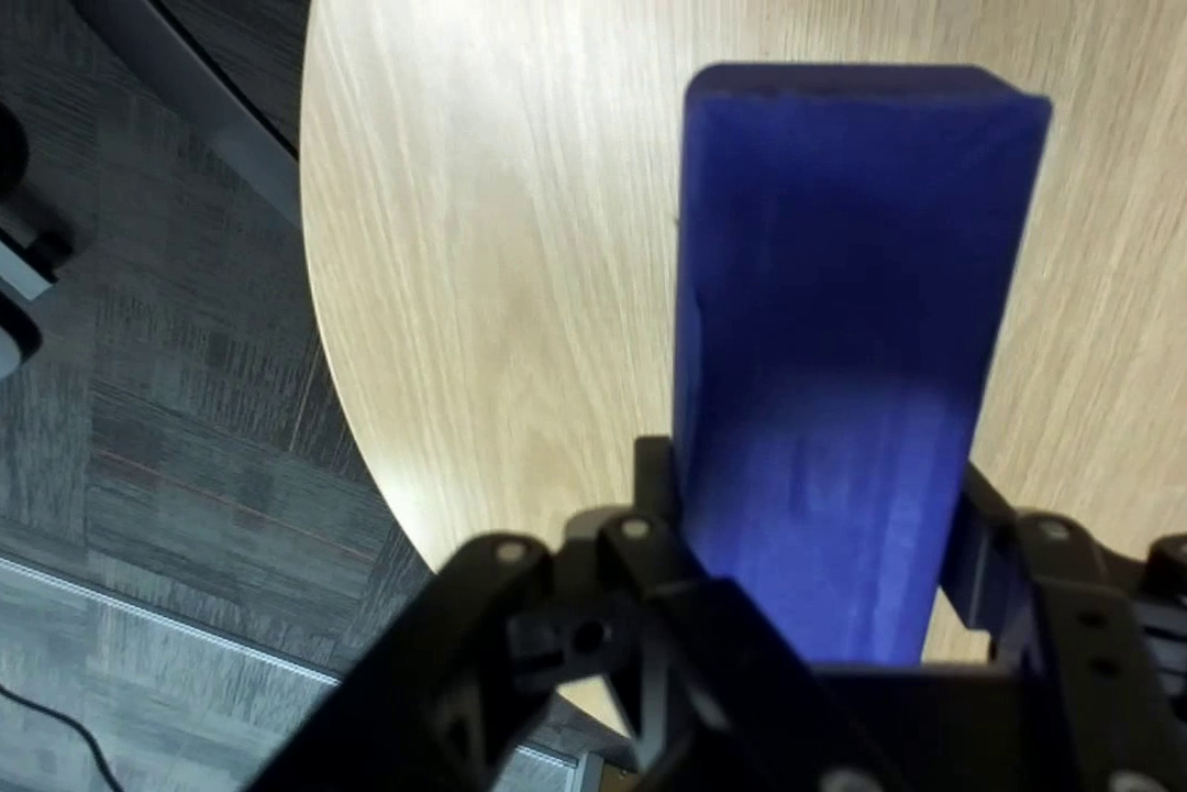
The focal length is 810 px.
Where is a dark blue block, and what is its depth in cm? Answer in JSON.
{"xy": [857, 276], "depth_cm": 12.3}
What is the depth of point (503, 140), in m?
0.334
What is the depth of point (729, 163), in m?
0.117
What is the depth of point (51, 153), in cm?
120.4
